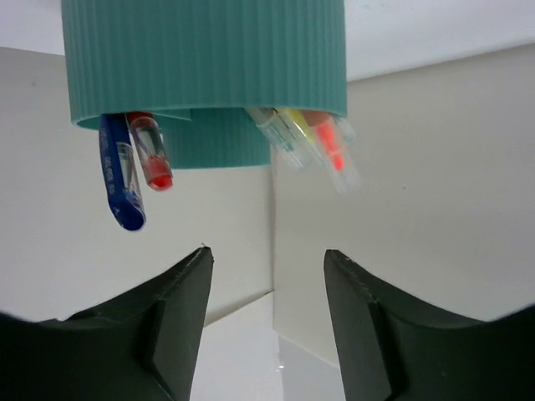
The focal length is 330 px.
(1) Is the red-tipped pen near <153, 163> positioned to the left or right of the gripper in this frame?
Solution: Left!
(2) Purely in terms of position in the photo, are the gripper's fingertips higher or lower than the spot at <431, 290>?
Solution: Higher
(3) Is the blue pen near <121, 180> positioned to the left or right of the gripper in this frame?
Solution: Left!
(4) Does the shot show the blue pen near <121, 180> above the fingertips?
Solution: Yes
